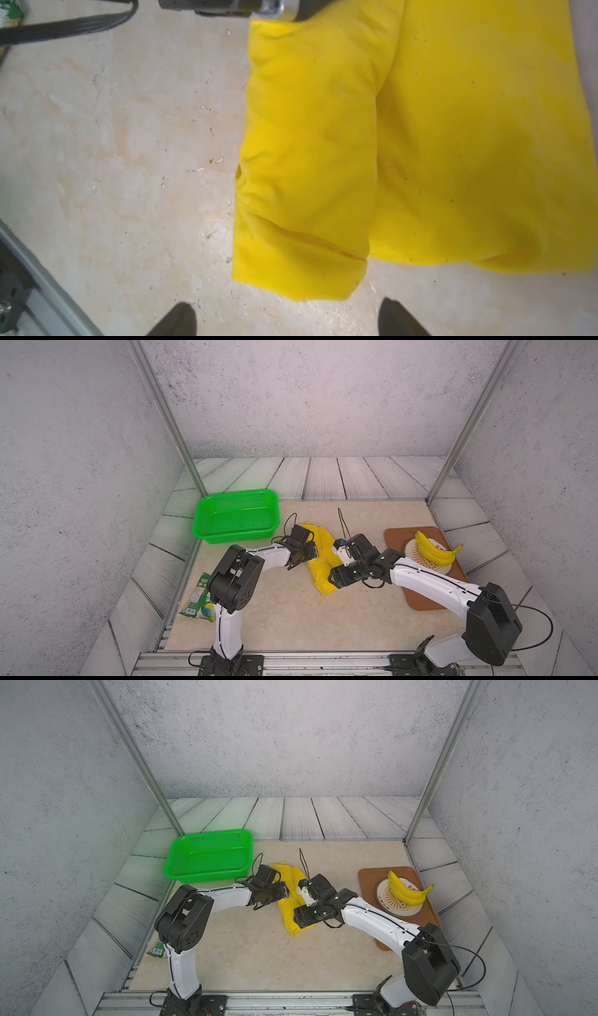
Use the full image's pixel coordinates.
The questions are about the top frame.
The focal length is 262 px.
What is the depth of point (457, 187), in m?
0.165
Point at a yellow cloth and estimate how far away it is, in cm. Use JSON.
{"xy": [308, 134], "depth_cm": 13.6}
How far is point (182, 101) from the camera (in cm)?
24.3
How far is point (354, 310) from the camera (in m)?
0.189
